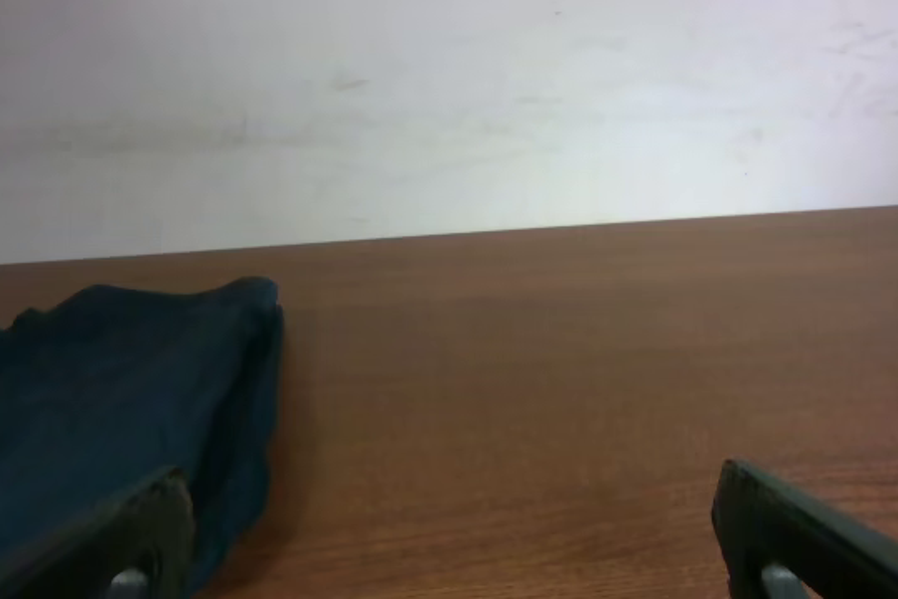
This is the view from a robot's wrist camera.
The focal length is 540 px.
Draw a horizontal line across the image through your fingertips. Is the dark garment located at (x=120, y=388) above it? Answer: Yes
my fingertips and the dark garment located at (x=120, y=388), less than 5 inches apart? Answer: No
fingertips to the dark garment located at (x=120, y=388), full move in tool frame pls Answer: 8.0 inches to the left / 4.7 inches down / 7.7 inches forward
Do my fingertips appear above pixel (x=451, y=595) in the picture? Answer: Yes
